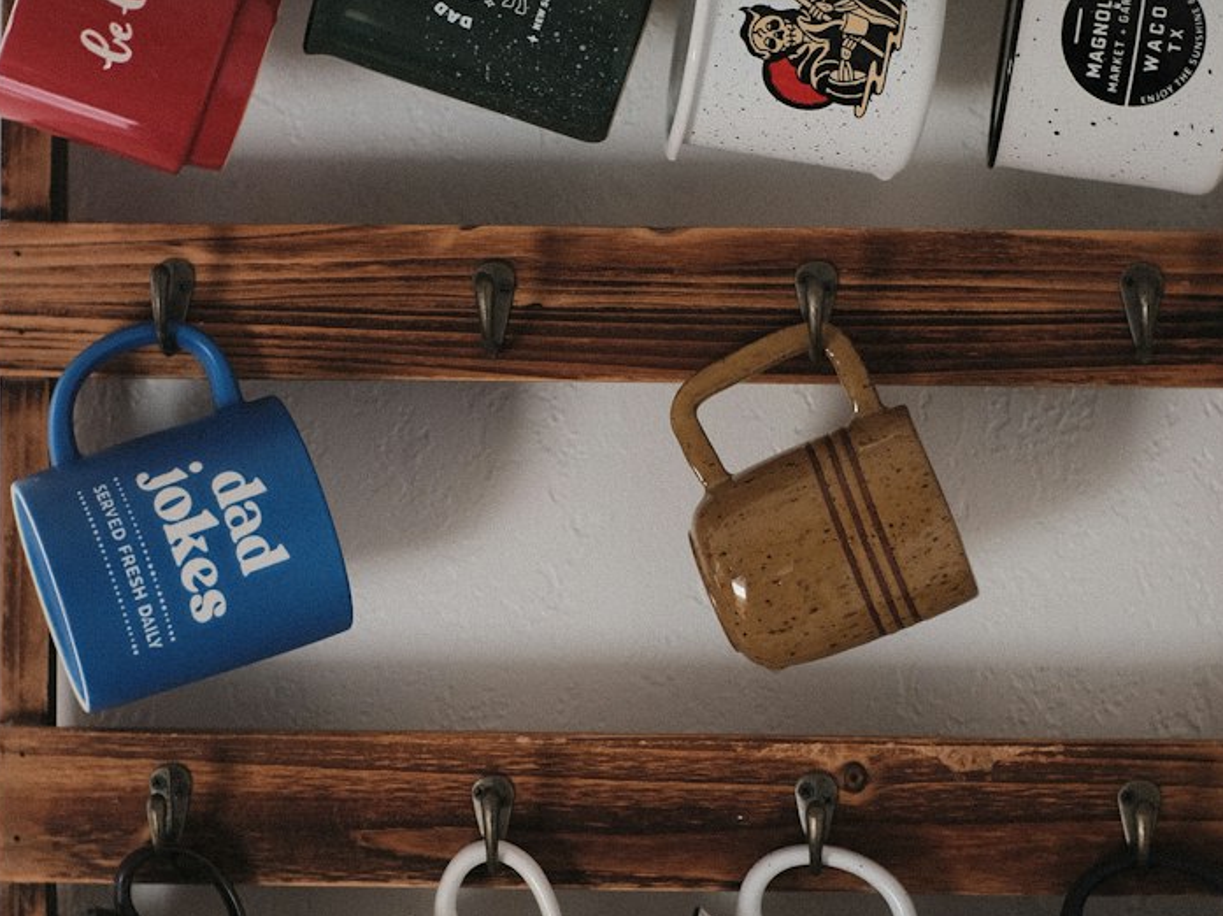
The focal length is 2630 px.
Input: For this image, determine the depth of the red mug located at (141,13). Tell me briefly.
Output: Maybe 84.4 centimetres.
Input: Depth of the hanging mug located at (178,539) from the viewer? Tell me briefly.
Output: About 83.2 centimetres from the camera.
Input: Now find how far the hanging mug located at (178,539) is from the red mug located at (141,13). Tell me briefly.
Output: Approximately 17.0 centimetres.
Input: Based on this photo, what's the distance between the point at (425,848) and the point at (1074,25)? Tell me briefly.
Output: Around 34.1 centimetres, point to point.
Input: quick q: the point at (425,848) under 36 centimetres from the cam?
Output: No.
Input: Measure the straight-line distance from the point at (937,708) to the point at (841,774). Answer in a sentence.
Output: My estimate is 6.3 centimetres.
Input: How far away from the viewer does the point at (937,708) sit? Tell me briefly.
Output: Around 91.8 centimetres.
